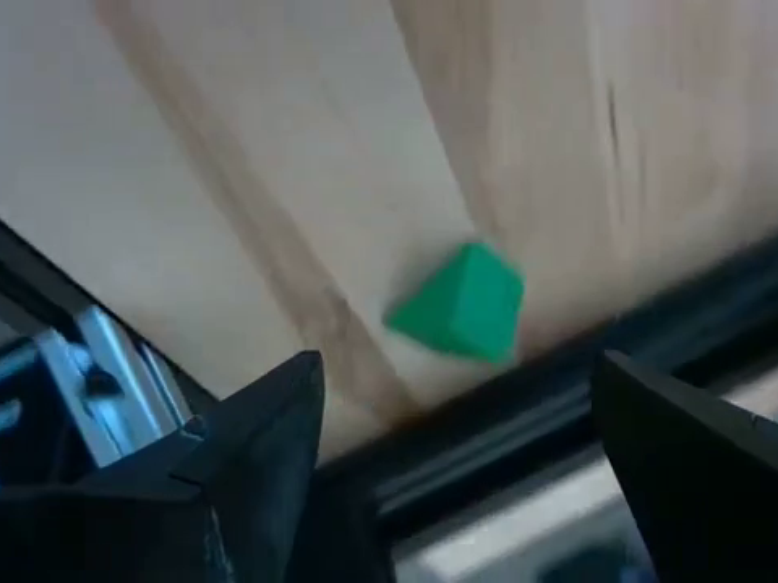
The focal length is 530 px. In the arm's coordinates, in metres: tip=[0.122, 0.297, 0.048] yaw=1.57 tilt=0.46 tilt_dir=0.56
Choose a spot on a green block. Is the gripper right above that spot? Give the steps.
Green block: pixel (457, 316)
Where the gripper would land: (405, 214)
Gap right in the picture ≈ 0.011 m
Gap up in the picture ≈ -0.027 m
Picture right, in the arm's axes = (cos(yaw), sin(yaw)) = (cos(1.57), sin(1.57)) = (0.001, 1.000)
Picture up, in the arm's axes = (-sin(yaw), cos(yaw)) = (-1.000, 0.001)
Move = gap right × picture right + gap up × picture up = 0.011 × (0.001, 1.000) + (-0.027) × (-1.000, 0.001) = (0.027, 0.011) m
Goal = tip + move = (0.122, 0.297) + (0.027, 0.011) = (0.149, 0.308) m
Distance to move = √(0.027² + 0.011²) = 0.029 m
Lined up (within 0.02 m)? 0.029 ≥ 0.02, so no
